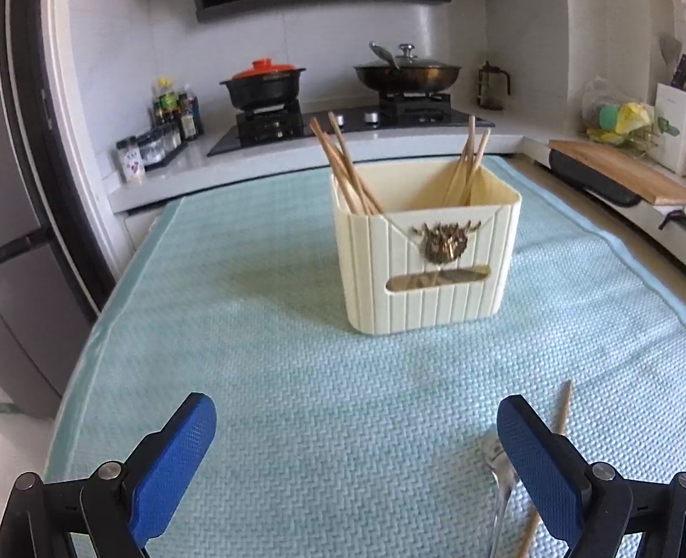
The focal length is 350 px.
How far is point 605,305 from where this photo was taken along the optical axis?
1.049ft

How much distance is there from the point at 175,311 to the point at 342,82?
3.555 ft

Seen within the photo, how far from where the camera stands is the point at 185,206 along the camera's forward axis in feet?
2.17

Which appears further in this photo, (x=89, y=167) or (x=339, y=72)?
(x=339, y=72)

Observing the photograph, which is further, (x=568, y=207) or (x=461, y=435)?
(x=568, y=207)

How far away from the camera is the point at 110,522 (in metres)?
0.04

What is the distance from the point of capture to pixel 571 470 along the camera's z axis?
60mm

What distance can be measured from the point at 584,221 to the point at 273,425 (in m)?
0.56

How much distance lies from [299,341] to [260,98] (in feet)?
2.55

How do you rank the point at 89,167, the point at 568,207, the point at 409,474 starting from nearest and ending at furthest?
the point at 409,474, the point at 568,207, the point at 89,167

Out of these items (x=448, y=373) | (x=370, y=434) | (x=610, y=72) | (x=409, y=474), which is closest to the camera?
(x=409, y=474)

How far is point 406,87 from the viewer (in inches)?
32.88

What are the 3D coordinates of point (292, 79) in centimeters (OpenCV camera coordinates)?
(-14.3, -55.9, 84.6)

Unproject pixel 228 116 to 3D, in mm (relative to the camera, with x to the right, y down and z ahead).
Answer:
(-422, -601, 1132)

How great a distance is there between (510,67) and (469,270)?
112.9 centimetres

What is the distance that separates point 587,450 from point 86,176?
0.92m

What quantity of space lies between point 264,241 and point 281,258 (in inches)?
2.38

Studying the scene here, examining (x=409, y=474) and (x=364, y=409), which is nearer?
(x=409, y=474)

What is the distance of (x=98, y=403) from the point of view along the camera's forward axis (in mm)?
273

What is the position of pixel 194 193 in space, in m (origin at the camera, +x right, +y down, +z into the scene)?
(-0.335, -0.197, 0.716)

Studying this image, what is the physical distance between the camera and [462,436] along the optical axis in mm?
227

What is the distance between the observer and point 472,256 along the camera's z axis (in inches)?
11.01

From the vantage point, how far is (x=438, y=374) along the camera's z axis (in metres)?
0.28
